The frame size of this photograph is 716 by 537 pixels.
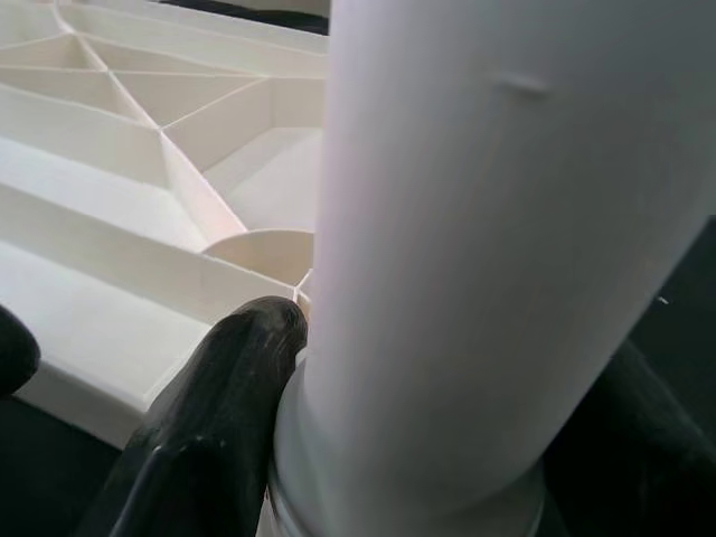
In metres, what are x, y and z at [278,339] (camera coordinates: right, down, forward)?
(-0.013, 0.012, 0.073)

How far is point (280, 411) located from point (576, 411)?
4.1 cm

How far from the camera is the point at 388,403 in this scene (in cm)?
5.3

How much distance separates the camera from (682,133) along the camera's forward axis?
0.04 m

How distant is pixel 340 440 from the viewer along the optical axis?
0.191ft

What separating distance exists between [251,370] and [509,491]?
0.128 ft

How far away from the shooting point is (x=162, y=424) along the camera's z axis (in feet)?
0.19

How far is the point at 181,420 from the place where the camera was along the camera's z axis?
5.7cm

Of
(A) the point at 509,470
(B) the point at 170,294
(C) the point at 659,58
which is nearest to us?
(C) the point at 659,58

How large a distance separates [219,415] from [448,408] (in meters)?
0.03

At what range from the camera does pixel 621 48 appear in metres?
0.04

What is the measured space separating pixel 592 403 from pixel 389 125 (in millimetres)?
45

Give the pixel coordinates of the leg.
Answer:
(491,224)

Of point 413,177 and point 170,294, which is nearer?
point 413,177

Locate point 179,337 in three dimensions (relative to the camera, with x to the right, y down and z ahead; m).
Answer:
(-0.055, 0.023, 0.139)

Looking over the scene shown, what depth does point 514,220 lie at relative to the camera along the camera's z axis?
0.05 meters

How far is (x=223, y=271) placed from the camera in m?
0.13

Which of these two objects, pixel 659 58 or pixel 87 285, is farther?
pixel 87 285
